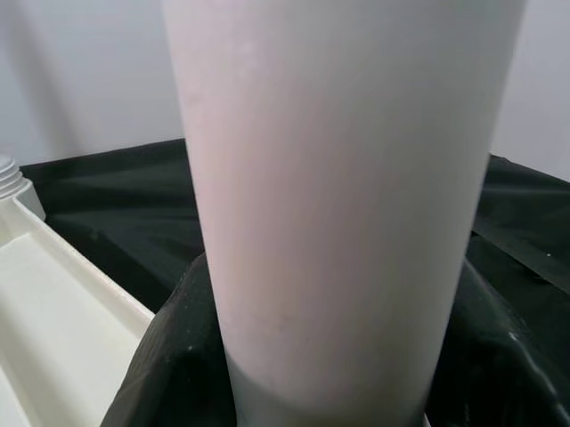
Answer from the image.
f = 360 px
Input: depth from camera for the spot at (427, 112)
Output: Approximately 4.6 centimeters.
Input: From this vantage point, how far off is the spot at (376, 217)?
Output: Roughly 5.1 centimeters.
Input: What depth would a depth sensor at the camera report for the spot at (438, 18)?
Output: About 4.1 centimeters from the camera.
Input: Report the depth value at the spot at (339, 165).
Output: Approximately 4.7 centimeters.
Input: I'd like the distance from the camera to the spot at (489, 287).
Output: About 6.4 centimeters from the camera.
